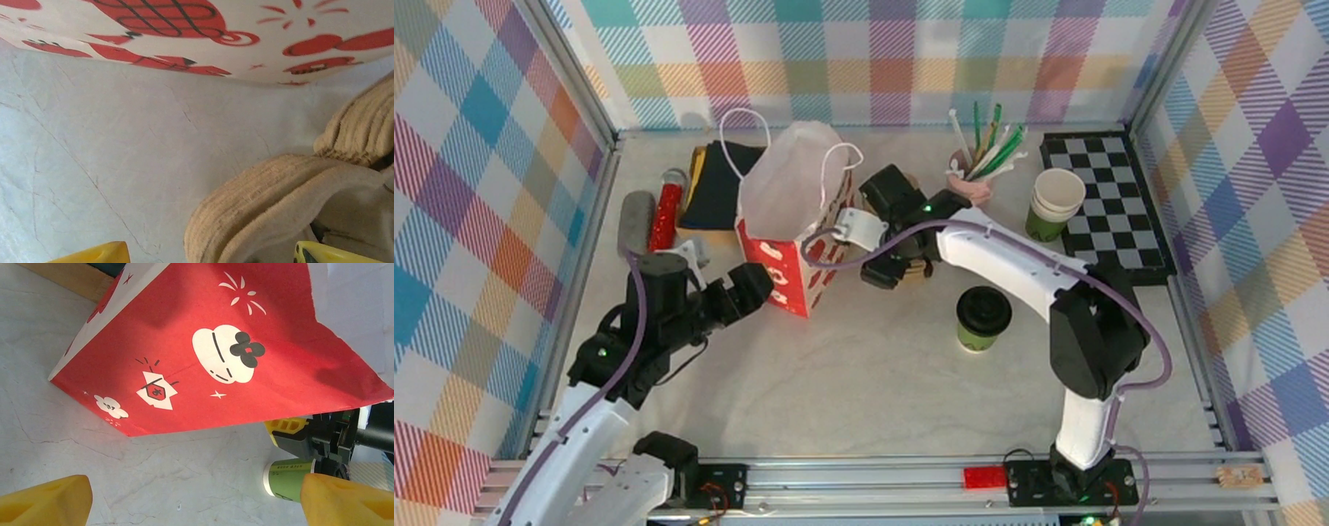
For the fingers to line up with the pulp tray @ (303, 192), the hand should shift 3.8 cm to the right.
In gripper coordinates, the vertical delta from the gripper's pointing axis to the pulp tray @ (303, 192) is 0.5 cm up.
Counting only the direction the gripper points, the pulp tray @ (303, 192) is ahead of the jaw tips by 2.9 cm.
